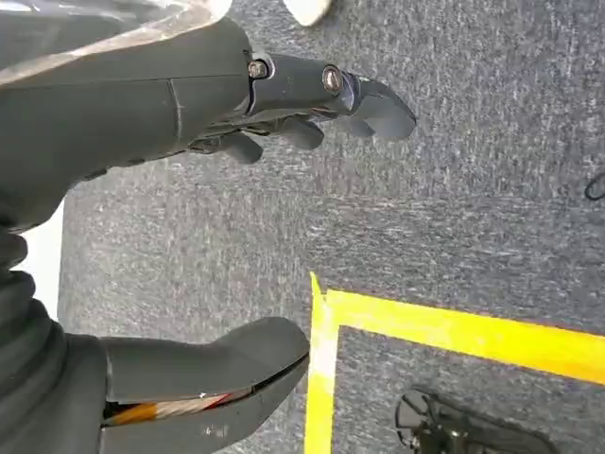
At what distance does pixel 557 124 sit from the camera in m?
0.501

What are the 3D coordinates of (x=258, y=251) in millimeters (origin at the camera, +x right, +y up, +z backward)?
(-87, -49, -818)

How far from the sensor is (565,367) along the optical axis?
0.495m

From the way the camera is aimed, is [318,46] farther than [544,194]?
Yes

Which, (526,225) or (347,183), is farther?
(347,183)

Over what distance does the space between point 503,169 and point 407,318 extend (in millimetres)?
255

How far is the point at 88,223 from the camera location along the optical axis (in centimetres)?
127.4

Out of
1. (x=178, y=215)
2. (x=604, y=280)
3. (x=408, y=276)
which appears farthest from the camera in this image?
(x=178, y=215)

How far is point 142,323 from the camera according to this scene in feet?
3.594

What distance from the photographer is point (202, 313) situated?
36.73 inches

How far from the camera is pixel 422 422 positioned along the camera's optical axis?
0.583m

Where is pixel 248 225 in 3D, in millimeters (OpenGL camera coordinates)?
(-111, 3, -837)

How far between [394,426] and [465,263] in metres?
0.285

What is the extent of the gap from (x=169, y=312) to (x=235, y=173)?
1.342 ft

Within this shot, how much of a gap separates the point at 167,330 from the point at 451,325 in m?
0.716

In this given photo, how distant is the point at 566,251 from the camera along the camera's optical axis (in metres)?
0.495

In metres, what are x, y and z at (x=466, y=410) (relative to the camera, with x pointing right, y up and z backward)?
(0.233, -0.261, -0.566)

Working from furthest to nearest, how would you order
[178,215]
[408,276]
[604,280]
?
[178,215]
[408,276]
[604,280]

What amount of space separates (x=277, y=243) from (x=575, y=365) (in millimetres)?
507

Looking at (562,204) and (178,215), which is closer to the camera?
(562,204)

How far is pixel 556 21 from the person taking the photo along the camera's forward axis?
501mm

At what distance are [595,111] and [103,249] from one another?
47.94 inches

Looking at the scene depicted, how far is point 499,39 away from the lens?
540 mm
